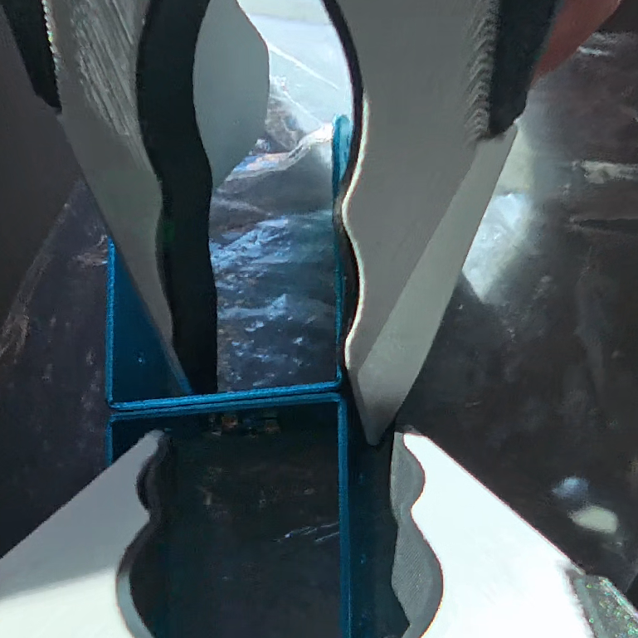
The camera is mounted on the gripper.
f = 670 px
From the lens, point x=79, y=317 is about 0.191 m away.
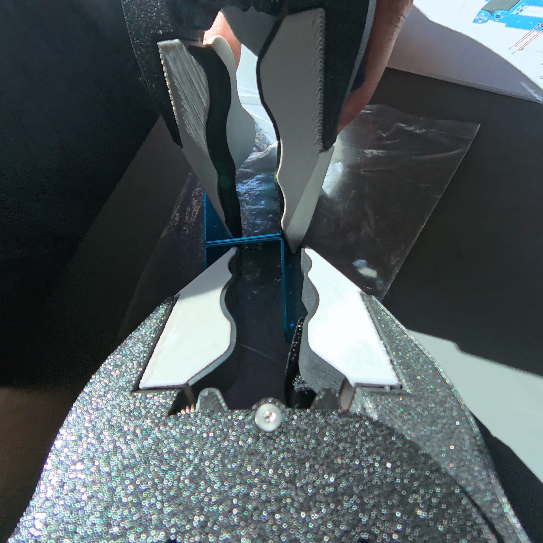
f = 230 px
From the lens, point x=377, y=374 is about 0.064 m away.
